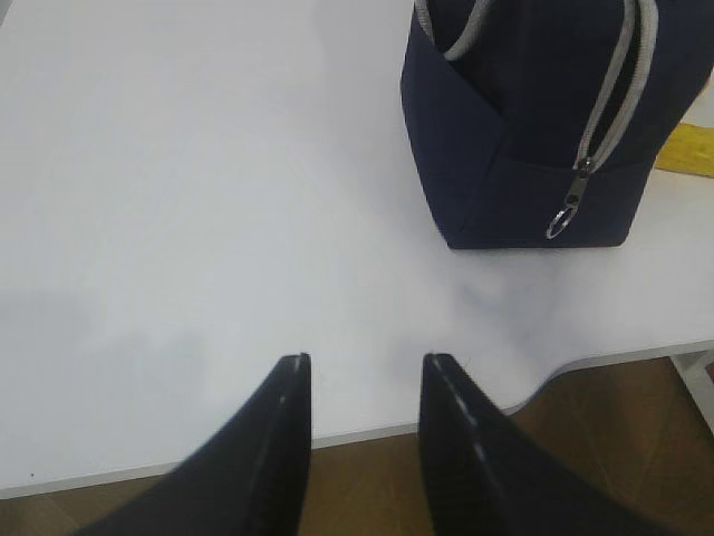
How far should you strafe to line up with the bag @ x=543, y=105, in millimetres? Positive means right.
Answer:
+100
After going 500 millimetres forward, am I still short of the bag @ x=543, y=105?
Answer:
No
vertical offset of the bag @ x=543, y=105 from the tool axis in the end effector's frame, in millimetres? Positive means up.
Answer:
+41
